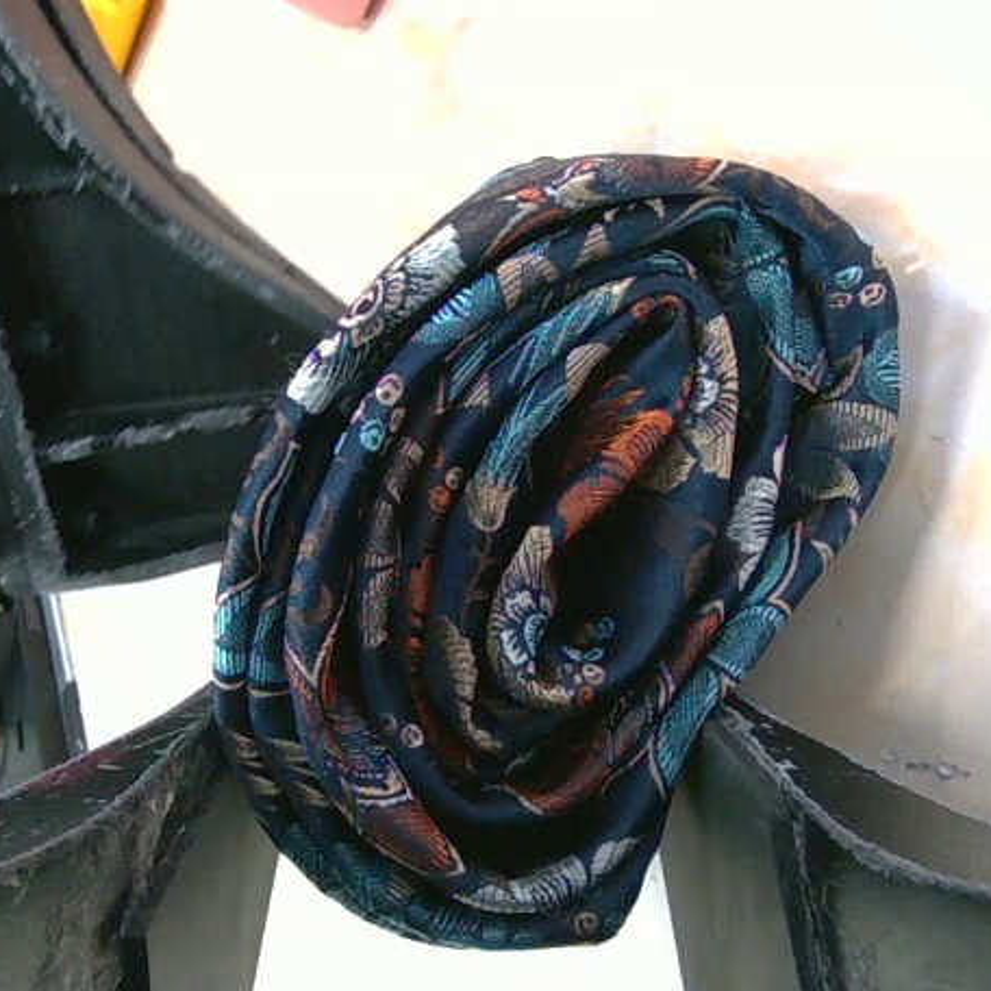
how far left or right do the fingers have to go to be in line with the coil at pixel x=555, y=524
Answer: Right: 1.0 centimetres
